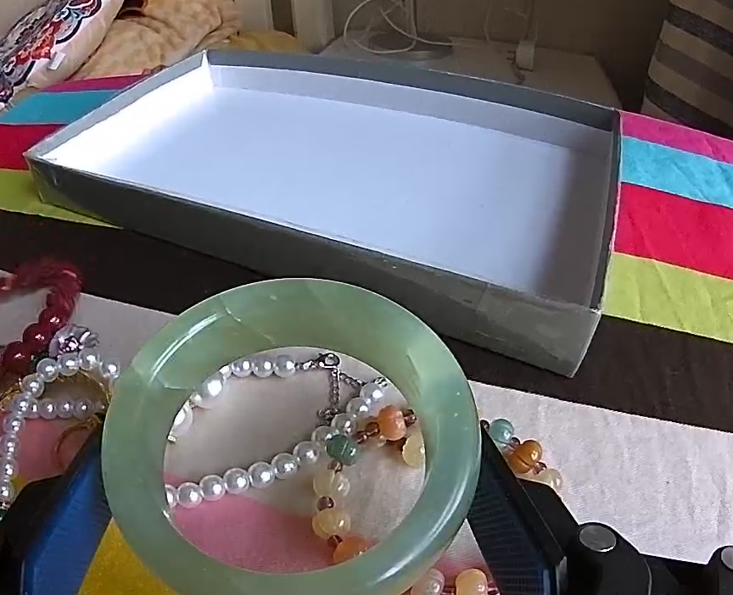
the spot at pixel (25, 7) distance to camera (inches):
40
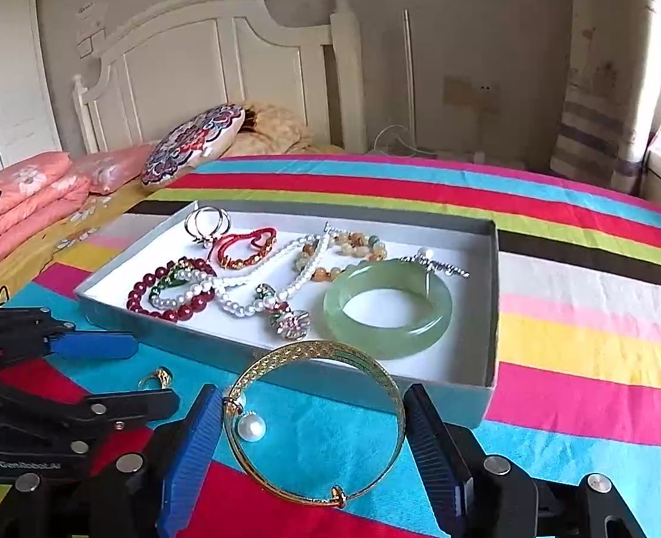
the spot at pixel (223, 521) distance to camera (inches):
5
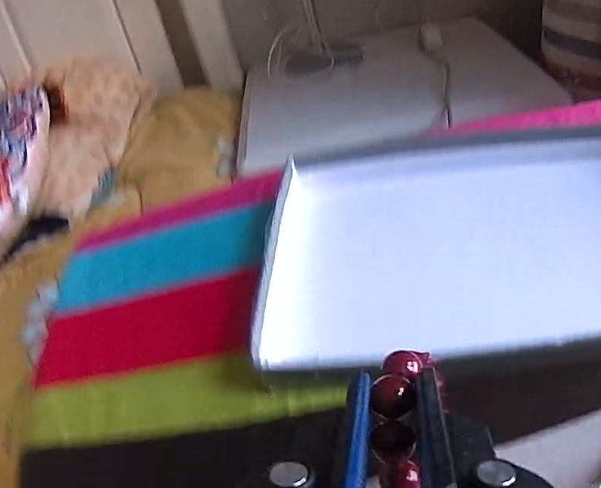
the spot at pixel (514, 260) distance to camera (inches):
10
